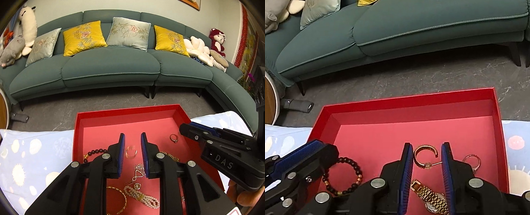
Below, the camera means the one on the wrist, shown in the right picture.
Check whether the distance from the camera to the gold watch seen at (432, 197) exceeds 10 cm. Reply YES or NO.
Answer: YES
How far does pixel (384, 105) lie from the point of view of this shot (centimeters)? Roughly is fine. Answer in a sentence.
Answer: In this image, the depth of pixel (384, 105) is roughly 24 cm.
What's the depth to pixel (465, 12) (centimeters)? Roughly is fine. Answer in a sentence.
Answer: The depth of pixel (465, 12) is 54 cm.
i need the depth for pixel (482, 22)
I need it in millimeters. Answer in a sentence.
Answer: The distance from the camera to pixel (482, 22) is 532 mm.
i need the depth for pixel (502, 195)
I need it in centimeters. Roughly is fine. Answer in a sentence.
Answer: The camera is separated from pixel (502, 195) by 7 cm.
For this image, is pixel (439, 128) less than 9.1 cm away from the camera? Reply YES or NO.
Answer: NO
